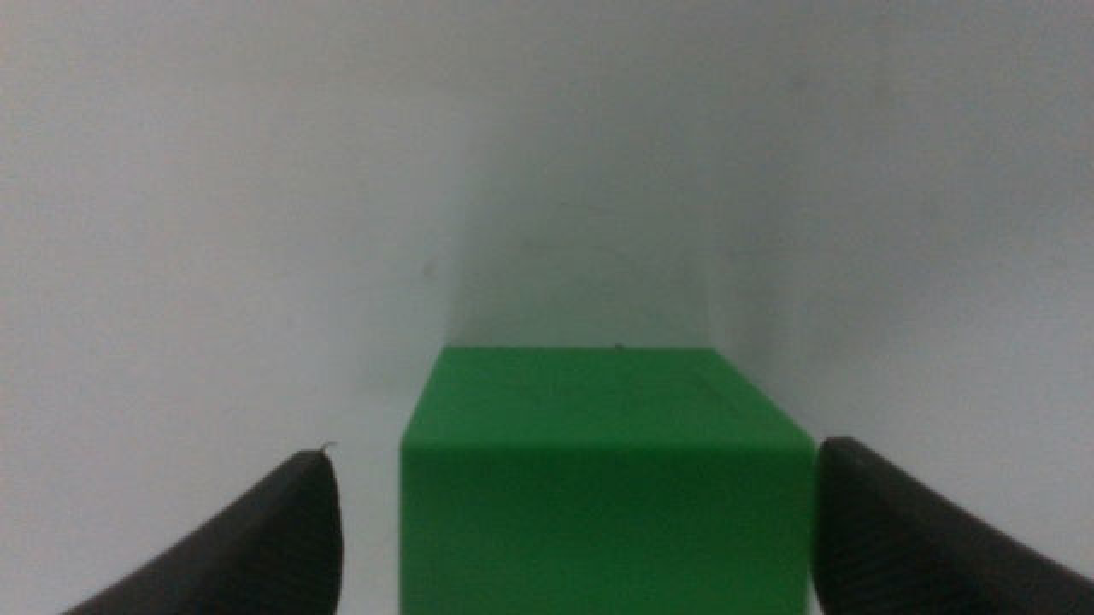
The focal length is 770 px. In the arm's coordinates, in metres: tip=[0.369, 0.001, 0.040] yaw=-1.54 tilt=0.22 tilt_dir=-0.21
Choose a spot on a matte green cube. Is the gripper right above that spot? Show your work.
Matte green cube: pixel (602, 479)
Spot straight below the gripper: (579, 497)
Error right in the image ≈ 0.001 m
Error up in the image ≈ 0.012 m
Image right, in the arm's axes = (cos(yaw), sin(yaw)) = (cos(-1.54), sin(-1.54)) = (0.031, -1.000)
Image up, in the arm's axes = (-sin(yaw), cos(yaw)) = (1.000, 0.031)
Move = error right * image right + error up * image up = 0.001 * (0.031, -1.000) + 0.012 * (1.000, 0.031) = (0.012, -0.001) m
New position = tip + move = (0.369, 0.001) + (0.012, -0.001) = (0.381, 0.000) m
Distance to move = sqrt(0.012^2 + (-0.001)^2) = 0.012 m
Lined up (within 0.02 m)? 0.012 < 0.02, so yes
